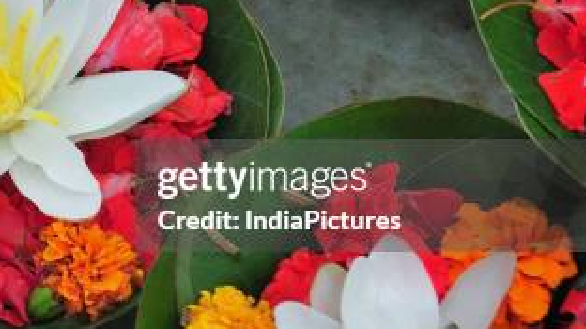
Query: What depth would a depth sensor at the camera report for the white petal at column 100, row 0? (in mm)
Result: 654 millimetres
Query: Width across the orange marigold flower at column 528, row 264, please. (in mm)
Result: 44 millimetres
